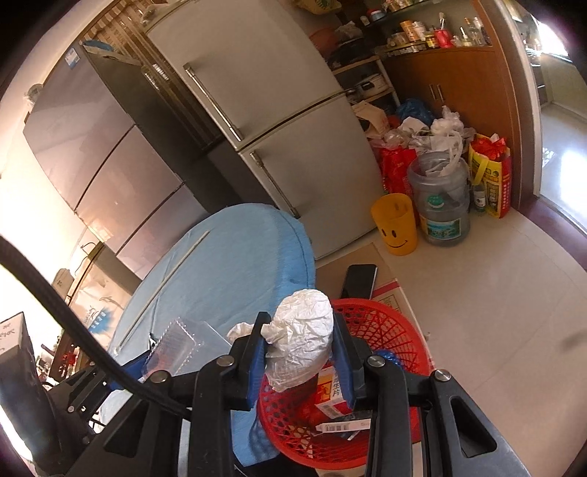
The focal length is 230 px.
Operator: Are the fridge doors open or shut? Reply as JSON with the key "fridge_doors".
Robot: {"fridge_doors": "shut"}
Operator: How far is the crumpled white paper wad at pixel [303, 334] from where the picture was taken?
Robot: ~3.8 inches.
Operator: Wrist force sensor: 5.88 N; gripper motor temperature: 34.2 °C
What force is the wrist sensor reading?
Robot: 5.88 N
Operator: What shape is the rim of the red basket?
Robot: Round
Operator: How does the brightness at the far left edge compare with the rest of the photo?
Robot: Much brighter, partly washed out
